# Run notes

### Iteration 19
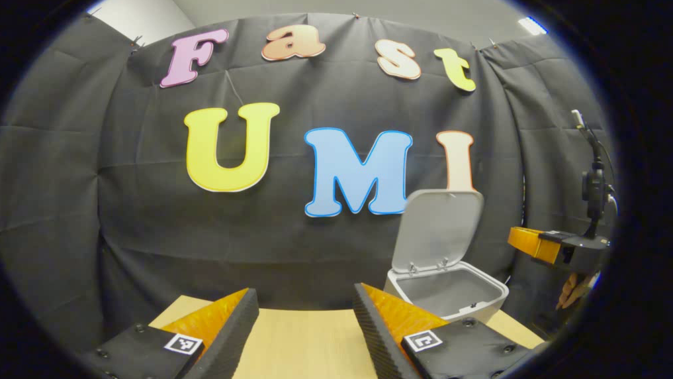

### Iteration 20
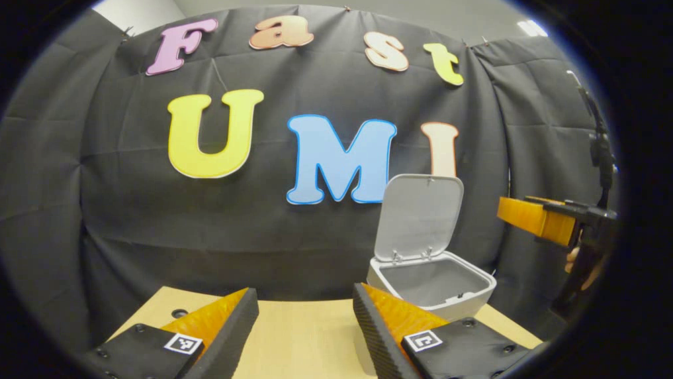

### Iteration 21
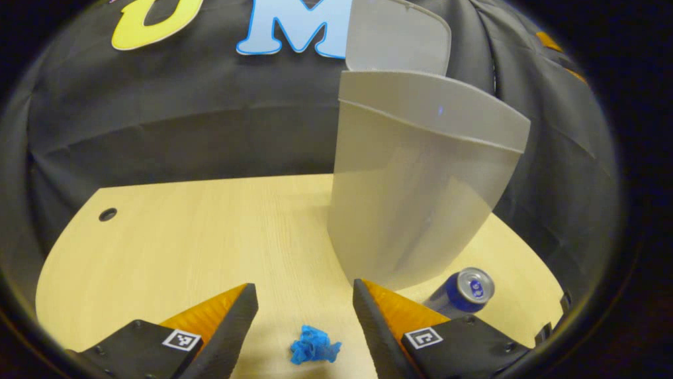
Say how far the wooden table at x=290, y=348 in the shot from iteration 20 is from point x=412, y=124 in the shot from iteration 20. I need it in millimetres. 1001 mm
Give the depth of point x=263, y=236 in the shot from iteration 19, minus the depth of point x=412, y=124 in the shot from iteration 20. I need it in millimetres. -133 mm

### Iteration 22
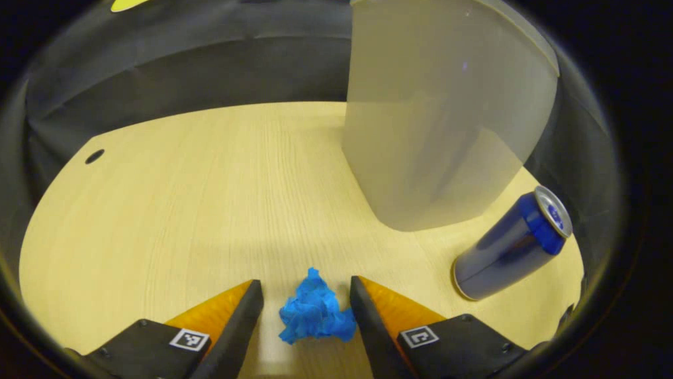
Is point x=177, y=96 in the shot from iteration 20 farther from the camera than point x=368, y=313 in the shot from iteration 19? Yes

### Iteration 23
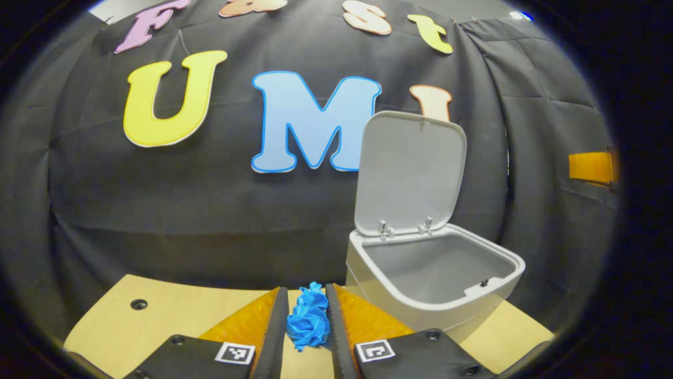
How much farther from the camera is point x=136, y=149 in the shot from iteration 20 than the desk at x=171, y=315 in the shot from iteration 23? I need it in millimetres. 208 mm

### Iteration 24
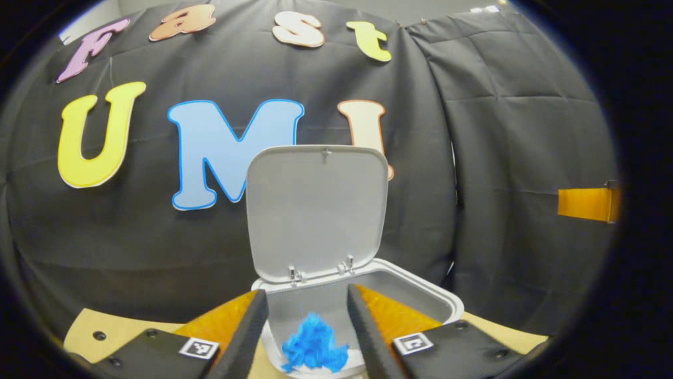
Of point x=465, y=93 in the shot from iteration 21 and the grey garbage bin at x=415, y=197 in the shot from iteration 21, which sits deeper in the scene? The grey garbage bin at x=415, y=197 in the shot from iteration 21
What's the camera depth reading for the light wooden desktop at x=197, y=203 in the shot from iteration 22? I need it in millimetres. 211 mm
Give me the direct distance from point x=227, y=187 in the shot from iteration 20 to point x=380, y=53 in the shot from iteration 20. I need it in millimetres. 941 mm
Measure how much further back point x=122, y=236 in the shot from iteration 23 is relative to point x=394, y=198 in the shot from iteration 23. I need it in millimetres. 96 mm
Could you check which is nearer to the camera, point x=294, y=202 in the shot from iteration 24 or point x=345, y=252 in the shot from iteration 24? Point x=294, y=202 in the shot from iteration 24
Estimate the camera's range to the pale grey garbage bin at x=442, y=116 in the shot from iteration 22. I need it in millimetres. 129 mm
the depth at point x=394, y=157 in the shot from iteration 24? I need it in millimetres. 836 mm
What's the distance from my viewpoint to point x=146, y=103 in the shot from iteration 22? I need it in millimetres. 374 mm
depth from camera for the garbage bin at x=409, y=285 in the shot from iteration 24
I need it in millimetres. 260 mm
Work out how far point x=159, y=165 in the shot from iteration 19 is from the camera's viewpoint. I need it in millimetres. 617 mm
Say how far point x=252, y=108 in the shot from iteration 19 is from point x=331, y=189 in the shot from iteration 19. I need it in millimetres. 451 mm
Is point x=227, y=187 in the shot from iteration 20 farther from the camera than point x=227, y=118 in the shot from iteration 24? Yes
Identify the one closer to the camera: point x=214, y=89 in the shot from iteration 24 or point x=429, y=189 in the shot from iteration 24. Point x=214, y=89 in the shot from iteration 24
